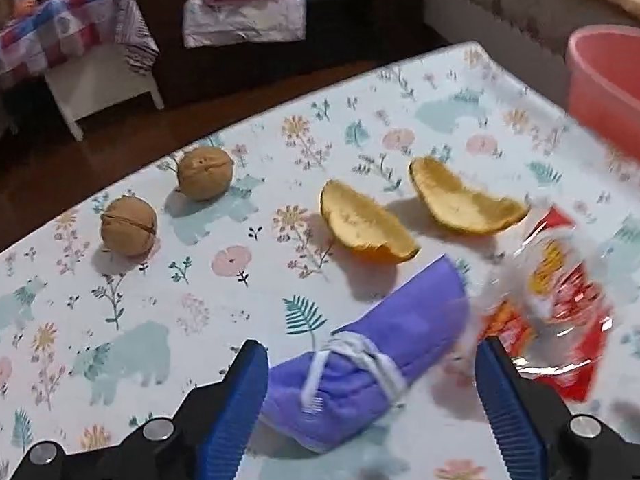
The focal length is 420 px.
Wider than 0.08 metres? I mean the purple face mask @ (323, 398). Reply YES or NO.
NO
Camera distance of the purple face mask @ (323, 398)? I need it in meters.
0.152 metres
